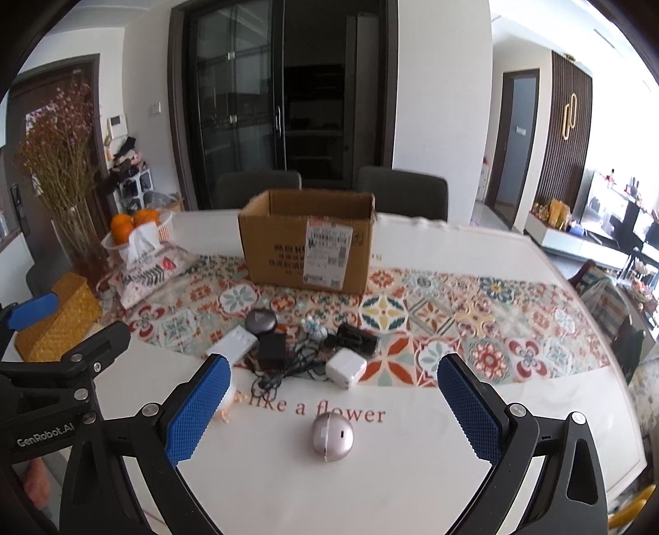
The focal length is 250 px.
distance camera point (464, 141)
approximately 1.30 meters
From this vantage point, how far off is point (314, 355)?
approximately 0.37 meters
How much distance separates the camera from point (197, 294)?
approximately 0.49 meters
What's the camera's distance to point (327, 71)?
approximately 2.69 meters
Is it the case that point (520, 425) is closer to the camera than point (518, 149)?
yes
